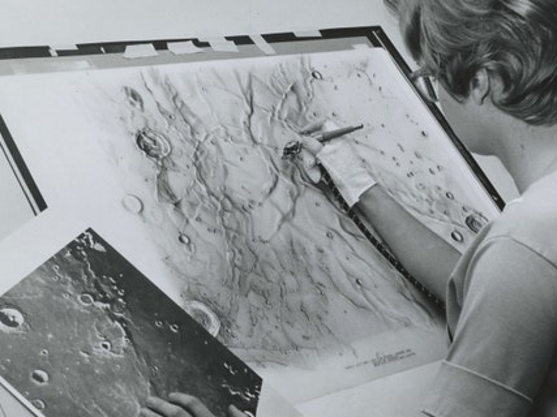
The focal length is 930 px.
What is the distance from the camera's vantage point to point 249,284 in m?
1.35

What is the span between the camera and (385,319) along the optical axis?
145cm

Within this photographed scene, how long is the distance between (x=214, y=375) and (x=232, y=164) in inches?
12.9

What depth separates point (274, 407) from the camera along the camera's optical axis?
4.23 feet

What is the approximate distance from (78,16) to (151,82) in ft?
0.47

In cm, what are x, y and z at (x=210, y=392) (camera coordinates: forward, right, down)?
(126, -9, 25)

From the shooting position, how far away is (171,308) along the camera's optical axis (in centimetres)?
127

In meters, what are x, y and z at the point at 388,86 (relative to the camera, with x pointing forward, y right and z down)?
(1.62, 0.19, -0.21)

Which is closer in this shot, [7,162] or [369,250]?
[7,162]

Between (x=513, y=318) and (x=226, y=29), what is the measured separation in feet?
2.07

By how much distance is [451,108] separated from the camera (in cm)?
153

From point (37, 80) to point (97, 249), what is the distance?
0.26 metres

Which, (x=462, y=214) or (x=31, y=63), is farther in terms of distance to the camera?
(x=462, y=214)

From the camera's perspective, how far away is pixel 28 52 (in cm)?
133

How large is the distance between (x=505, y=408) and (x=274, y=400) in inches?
12.3

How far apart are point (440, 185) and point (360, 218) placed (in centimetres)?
18

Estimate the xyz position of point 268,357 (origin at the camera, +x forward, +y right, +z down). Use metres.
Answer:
(1.31, -0.01, 0.21)

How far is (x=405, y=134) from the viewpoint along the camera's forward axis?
160 centimetres

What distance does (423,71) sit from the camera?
1.58 meters

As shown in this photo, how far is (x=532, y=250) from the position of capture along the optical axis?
1.29 m
